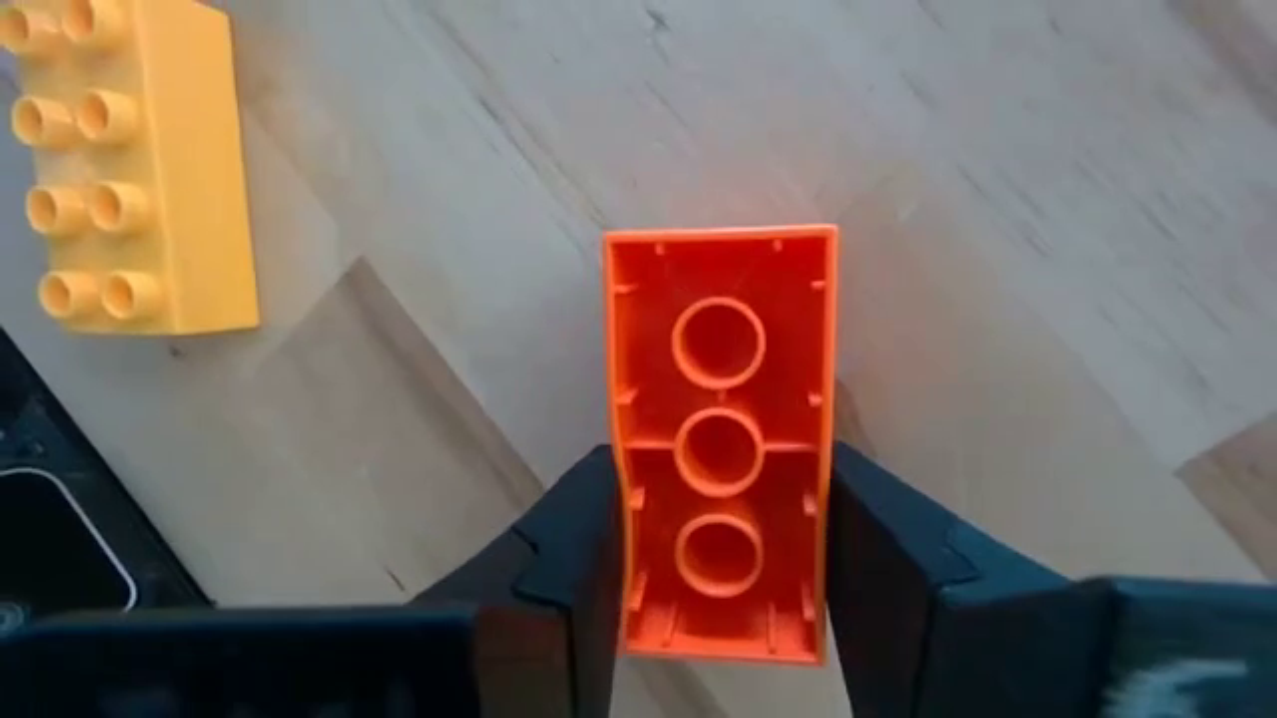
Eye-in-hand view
Operator: Working rightmost-first in the camera view, which should be grasped before the other, the yellow block seen at (x=126, y=110) or the orange-red block seen at (x=721, y=292)?
Robot: The orange-red block
Operator: If the arm must grab whichever item is horizontally nearer the left edge of the image, which does it take, the yellow block seen at (x=126, y=110) or the orange-red block seen at (x=721, y=292)?
Robot: The yellow block
